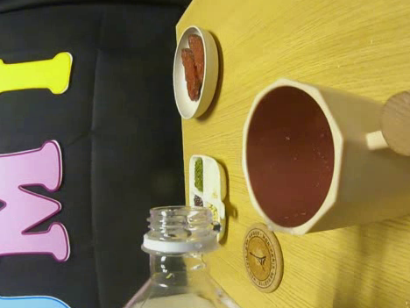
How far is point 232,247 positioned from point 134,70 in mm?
625

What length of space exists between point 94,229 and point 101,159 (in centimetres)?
20.7

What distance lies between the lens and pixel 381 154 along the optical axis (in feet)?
0.28

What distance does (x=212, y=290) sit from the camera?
0.338ft

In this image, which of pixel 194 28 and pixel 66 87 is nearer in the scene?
pixel 194 28

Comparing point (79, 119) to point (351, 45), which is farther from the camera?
point (79, 119)

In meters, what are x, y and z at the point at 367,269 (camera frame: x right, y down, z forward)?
(0.129, 0.093, 0.180)

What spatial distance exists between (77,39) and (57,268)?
0.77 metres

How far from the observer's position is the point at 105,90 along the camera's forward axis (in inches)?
29.47

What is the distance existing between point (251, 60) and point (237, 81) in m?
0.05

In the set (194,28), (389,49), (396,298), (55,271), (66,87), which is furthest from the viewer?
(66,87)

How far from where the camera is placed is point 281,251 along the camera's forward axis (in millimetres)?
298

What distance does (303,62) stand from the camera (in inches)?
10.77

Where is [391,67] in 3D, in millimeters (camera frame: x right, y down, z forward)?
(135, -84, 172)

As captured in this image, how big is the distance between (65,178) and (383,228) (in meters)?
0.69

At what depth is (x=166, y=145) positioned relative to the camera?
0.76 m

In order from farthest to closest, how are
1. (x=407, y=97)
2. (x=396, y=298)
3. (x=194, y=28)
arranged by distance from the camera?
1. (x=194, y=28)
2. (x=396, y=298)
3. (x=407, y=97)

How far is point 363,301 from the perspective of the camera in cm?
17.5

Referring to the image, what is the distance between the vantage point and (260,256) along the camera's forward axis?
0.33 m

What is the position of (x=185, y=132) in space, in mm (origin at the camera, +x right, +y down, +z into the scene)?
(-44, -59, 663)

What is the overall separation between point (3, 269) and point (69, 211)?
0.28 m

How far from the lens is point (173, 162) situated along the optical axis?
75.4 cm

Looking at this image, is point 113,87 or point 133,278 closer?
point 133,278
